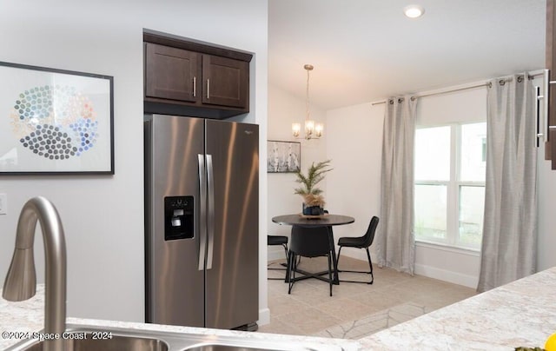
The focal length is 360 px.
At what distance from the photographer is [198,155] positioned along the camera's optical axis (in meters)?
2.68

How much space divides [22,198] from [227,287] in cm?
151

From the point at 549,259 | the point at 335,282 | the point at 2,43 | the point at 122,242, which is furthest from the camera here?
the point at 335,282

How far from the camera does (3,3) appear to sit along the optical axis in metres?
2.13

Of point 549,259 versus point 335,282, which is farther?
point 335,282

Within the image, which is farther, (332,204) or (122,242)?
(332,204)

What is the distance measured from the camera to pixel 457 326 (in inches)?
42.4

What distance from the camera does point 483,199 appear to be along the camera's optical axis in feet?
14.1

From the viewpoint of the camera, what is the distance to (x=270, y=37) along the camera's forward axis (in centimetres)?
417

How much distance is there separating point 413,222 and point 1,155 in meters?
4.39

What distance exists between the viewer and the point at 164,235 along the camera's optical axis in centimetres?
258

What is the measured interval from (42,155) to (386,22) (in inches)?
117

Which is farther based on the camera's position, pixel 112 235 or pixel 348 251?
pixel 348 251

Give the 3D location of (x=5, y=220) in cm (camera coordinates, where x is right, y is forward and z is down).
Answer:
(-163, 218, 27)

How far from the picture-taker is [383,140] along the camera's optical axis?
5141 mm

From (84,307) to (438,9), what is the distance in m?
3.47

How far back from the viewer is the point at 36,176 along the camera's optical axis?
2.24m

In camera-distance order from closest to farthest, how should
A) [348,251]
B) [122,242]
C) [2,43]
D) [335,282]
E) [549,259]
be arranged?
[2,43]
[122,242]
[549,259]
[335,282]
[348,251]

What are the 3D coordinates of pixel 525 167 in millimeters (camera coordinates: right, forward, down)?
(2536, 3734, -85)

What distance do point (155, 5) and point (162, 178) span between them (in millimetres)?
1266

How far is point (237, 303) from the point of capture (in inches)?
114

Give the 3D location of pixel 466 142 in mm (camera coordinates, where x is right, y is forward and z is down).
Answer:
(2320, 4469, -411)

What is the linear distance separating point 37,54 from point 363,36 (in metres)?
2.82
